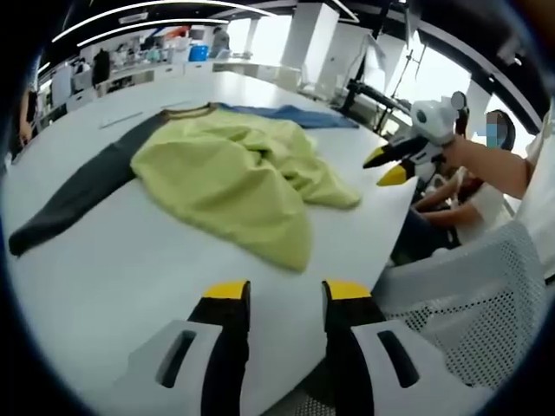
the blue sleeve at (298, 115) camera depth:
44.1 cm.
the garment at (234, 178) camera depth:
17.8 cm.
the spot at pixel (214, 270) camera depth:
13.5 cm.
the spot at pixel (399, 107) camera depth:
51.6 cm.
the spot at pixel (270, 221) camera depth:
17.4 cm.
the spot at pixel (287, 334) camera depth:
11.2 cm.
